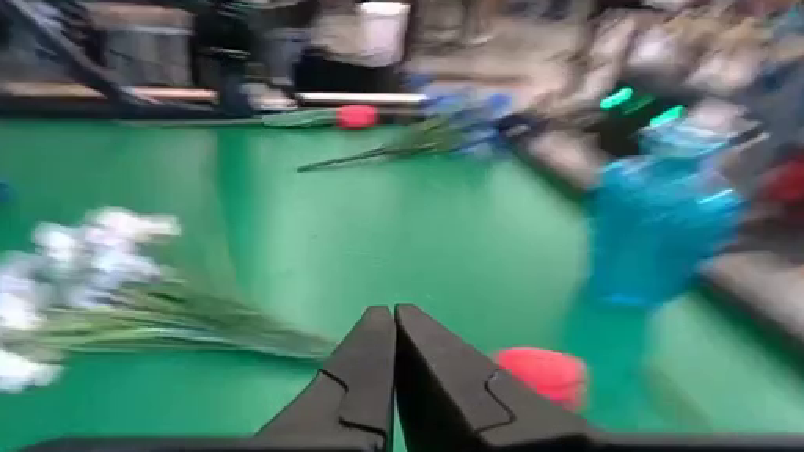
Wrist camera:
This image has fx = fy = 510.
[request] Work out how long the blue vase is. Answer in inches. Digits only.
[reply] 5.1
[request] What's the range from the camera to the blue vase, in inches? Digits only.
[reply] 13.2
